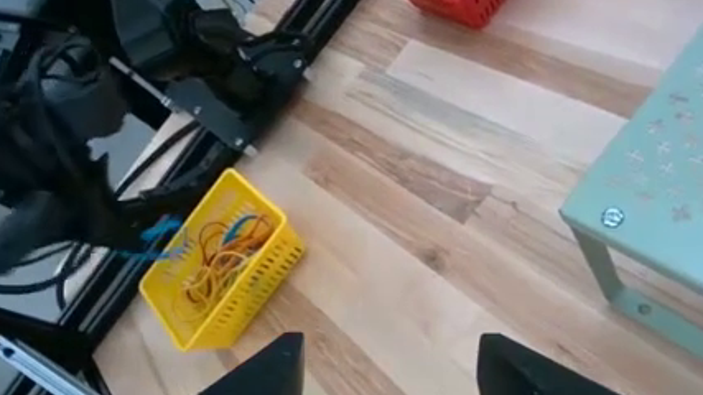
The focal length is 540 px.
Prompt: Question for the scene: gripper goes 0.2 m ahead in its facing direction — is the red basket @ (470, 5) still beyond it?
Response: Yes

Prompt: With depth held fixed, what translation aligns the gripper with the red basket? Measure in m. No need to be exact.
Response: Right by 0.10 m; up by 0.10 m

